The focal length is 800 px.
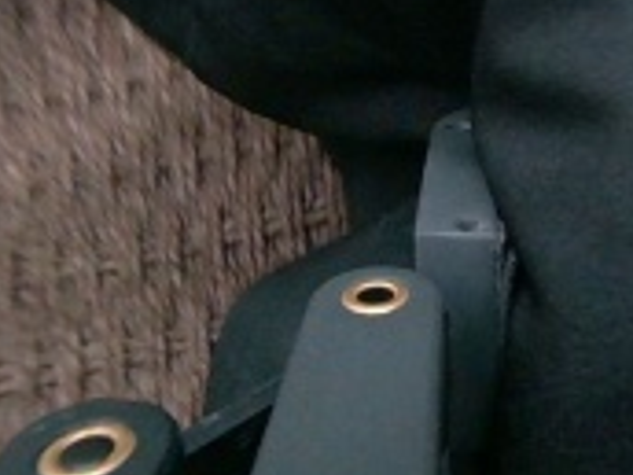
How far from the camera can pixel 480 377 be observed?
8.0cm

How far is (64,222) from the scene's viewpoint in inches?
9.63

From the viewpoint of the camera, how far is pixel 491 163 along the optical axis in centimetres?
8.0

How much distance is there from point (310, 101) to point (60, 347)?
14.1 centimetres

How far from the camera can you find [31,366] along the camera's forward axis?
0.780 ft

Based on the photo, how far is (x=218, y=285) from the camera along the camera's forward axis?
0.777 ft

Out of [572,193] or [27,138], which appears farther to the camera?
[27,138]

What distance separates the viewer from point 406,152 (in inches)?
4.73

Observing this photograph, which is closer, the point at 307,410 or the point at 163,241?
the point at 307,410

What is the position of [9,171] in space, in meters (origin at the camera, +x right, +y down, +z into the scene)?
(-0.084, -0.020, 0.249)

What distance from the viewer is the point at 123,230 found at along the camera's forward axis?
9.54 inches

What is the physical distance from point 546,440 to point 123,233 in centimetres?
18.3

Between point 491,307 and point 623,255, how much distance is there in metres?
0.014

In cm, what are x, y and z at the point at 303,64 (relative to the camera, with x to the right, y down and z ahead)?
(-0.2, -2.5, 11.5)

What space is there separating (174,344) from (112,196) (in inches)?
1.81

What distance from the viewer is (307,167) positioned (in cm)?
24.0

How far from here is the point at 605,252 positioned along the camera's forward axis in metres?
0.072

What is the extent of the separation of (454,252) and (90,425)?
3.4 centimetres

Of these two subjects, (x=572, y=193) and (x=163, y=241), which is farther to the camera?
(x=163, y=241)

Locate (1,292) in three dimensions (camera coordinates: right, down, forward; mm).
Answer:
(-82, 14, 243)
